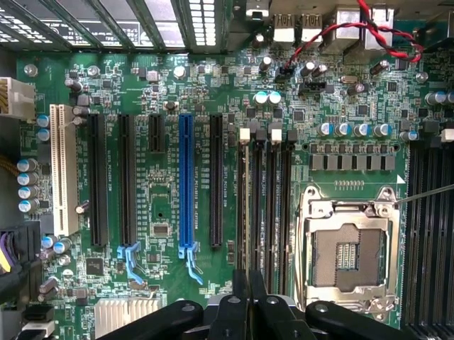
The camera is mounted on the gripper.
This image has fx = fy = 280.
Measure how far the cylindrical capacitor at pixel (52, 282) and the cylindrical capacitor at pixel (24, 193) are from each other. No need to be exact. approximately 7 centimeters
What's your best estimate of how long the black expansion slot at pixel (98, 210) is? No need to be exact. approximately 9 centimeters
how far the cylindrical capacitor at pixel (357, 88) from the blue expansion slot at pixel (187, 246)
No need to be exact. approximately 16 centimeters
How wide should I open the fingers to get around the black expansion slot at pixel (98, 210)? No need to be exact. approximately 1 centimeter
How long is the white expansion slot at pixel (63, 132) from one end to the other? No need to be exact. approximately 9 centimeters
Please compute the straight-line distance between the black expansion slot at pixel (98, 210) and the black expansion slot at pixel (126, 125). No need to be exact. approximately 6 centimeters
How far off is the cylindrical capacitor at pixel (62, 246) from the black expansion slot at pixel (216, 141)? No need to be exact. approximately 13 centimeters
